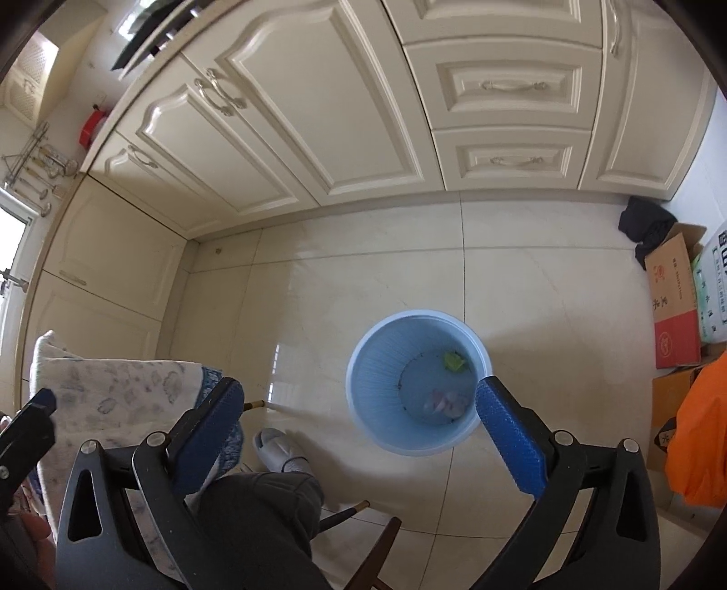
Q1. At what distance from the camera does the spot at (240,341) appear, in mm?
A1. 944

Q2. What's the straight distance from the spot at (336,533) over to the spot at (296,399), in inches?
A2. 17.1

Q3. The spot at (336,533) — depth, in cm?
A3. 58.5

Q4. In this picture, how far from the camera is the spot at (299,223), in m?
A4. 1.017

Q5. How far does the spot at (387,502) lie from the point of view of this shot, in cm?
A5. 58.6

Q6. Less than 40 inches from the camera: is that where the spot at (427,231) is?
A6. Yes

